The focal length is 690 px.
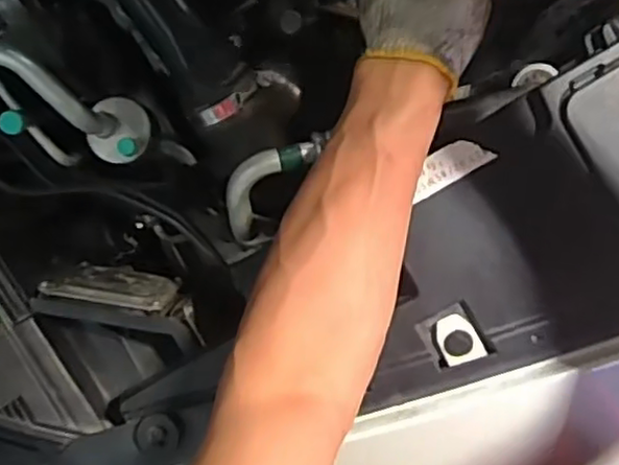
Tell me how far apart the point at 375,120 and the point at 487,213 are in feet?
0.374

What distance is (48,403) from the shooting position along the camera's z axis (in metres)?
0.509

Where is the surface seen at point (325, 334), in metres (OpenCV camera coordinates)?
(0.008, 0.060, 0.413)

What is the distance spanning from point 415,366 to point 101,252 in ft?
1.151

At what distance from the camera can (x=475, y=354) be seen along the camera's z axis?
50.3cm

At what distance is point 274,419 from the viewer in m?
0.371

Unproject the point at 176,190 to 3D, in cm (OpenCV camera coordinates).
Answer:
(-13.0, -4.1, 66.5)

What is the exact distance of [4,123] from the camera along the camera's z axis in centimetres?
50.8

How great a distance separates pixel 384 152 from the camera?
45.1cm

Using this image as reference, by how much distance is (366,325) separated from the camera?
0.428 metres

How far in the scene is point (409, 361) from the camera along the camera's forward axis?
0.504 metres

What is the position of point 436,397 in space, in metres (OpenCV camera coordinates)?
(0.089, 0.117, 0.502)

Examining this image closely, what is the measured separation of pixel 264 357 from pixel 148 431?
149mm

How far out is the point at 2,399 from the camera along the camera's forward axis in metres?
0.490

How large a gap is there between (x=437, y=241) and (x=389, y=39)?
5.76 inches

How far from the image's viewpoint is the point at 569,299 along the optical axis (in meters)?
0.507

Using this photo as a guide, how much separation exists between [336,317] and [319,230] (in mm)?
54

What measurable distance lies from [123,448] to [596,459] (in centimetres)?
36.9
